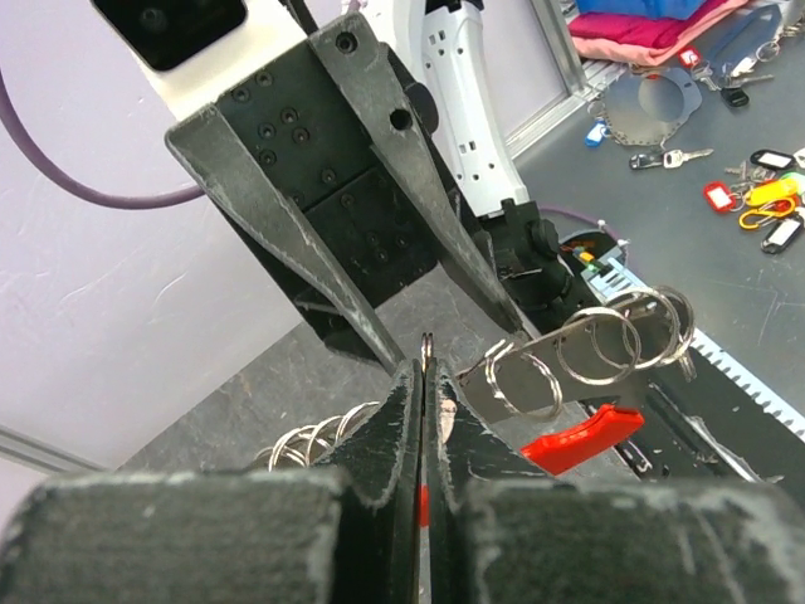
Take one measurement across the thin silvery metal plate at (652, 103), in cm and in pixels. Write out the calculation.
Actual size ~ 13.1 cm
Edges: (600, 112), (700, 103)
Size in the image = sqrt((700 - 600)**2 + (112 - 103)**2) = 100 px
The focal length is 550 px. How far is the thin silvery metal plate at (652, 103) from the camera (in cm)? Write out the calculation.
Distance from the camera = focal length * actual size / size in the image = 550 * 13.1 / 100 = 72.0 cm
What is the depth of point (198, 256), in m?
0.779
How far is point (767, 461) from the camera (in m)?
0.423
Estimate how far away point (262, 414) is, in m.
0.777
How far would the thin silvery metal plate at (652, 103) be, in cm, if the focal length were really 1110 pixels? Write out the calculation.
Distance from the camera = focal length * actual size / size in the image = 1110 * 13.1 / 100 = 145.4 cm
